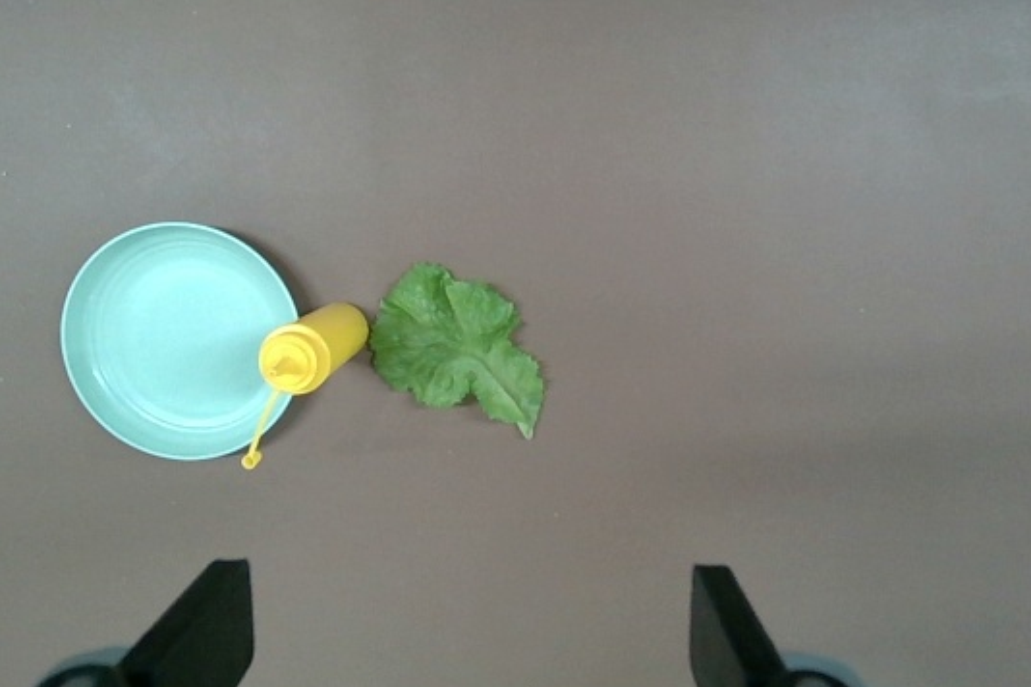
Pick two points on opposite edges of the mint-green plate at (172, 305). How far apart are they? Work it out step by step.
True size ≈ 19.5 cm
Edges: (135, 446), (208, 228)
Size in the image = √((208 − 135)² + (446 − 228)²) = 230 px
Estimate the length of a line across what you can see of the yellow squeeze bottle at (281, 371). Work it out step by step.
True size ≈ 4.0 cm
Edges: (259, 351), (305, 392)
Size in the image = √((305 − 259)² + (392 − 351)²) = 62 px
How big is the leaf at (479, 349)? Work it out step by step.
True size ≈ 14.2 cm
Edges: (378, 316), (539, 370)
Size in the image = √((539 − 378)² + (370 − 316)²) = 170 px
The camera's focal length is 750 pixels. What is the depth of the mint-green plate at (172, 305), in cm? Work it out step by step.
Distance = focal length × true size / size in the image = 750 × 19.5 / 230 = 63.6 cm
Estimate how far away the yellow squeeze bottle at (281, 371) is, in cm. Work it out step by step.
Distance = focal length × true size / size in the image = 750 × 4.0 / 62 = 48.4 cm
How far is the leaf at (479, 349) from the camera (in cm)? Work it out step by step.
Distance = focal length × true size / size in the image = 750 × 14.2 / 170 = 62.6 cm
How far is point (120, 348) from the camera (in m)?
0.63
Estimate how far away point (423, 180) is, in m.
0.61
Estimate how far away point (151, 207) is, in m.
0.62
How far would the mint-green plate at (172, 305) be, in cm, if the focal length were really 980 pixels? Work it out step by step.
Distance = focal length × true size / size in the image = 980 × 19.5 / 230 = 83.1 cm
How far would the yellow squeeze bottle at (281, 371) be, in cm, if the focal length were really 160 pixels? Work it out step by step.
Distance = focal length × true size / size in the image = 160 × 4.0 / 62 = 10.3 cm
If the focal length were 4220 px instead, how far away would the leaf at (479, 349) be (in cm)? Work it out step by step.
Distance = focal length × true size / size in the image = 4220 × 14.2 / 170 = 352.5 cm
